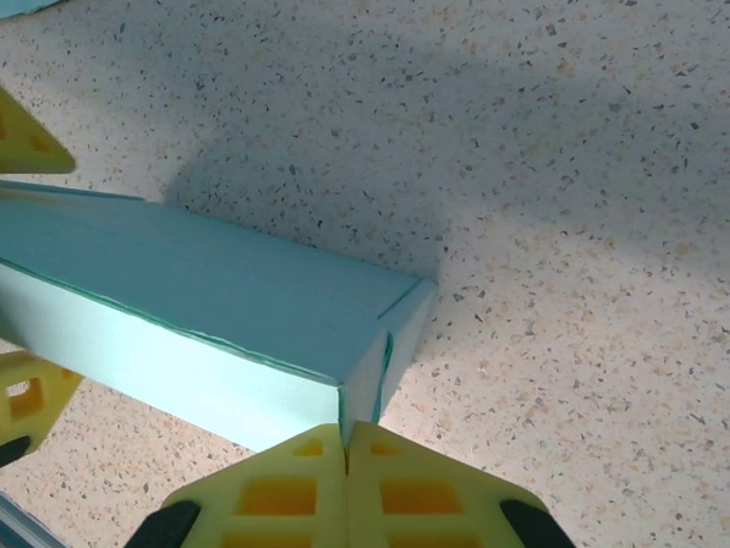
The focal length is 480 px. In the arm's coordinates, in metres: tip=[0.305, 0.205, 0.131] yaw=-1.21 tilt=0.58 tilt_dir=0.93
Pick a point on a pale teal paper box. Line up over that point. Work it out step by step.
Pale teal paper box: at (261, 339)
Where the gripper would land: (439, 356)
Gap right in the picture ≈ -0.018 m
Gap up in the picture ≈ 0.022 m
Picture right, in the arm's axes = (cos(yaw), sin(yaw)) = (cos(-1.21), sin(-1.21)) = (0.353, -0.936)
Picture up, in the arm's axes = (-sin(yaw), cos(yaw)) = (0.936, 0.353)
Move = gap right · picture right + gap up · picture up = -0.018 · (0.353, -0.936) + 0.022 · (0.936, 0.353) = (0.014, 0.025) m
Target = tip + move = (0.305, 0.205) + (0.014, 0.025) = (0.319, 0.230) m
Length of the move = √(0.014² + 0.025²) = 0.029 m
Lined up already (within 0.02 m)? 0.029 ≥ 0.02, so no
